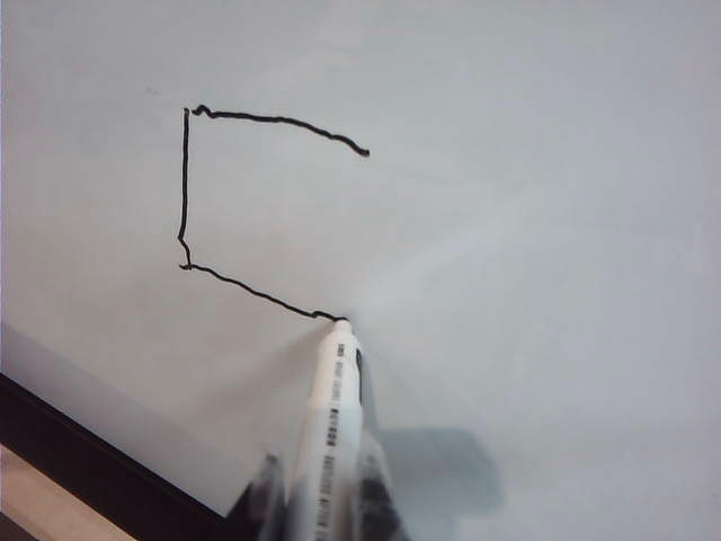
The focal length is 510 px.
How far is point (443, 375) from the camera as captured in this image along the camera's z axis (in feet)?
0.588

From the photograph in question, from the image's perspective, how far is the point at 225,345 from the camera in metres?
0.235

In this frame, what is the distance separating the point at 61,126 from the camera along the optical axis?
0.729ft

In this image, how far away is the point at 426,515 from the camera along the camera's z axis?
21.8 cm

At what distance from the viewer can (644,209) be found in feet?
0.410

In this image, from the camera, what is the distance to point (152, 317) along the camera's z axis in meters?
0.254

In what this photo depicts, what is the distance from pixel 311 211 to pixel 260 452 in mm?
146

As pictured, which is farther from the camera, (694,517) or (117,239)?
(117,239)

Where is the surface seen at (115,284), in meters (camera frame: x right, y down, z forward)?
(-0.126, 0.008, 0.258)

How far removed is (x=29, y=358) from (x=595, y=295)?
37.0cm

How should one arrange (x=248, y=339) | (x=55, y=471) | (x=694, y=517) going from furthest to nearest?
(x=55, y=471)
(x=248, y=339)
(x=694, y=517)

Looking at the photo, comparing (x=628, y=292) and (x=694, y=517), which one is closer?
(x=628, y=292)

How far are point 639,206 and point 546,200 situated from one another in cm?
2.2

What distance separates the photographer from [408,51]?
0.136 meters

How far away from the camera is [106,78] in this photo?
0.195m

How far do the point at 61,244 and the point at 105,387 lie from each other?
0.326 ft

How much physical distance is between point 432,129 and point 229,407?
0.180 metres

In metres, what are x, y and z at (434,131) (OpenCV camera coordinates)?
(0.019, -0.038, 0.142)

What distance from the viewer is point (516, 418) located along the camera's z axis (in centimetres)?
17.2

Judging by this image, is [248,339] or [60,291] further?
[60,291]

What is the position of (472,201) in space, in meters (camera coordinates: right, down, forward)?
(0.030, -0.019, 0.146)

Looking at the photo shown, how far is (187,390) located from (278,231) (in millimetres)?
128

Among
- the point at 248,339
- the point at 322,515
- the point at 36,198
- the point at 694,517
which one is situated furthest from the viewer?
the point at 36,198
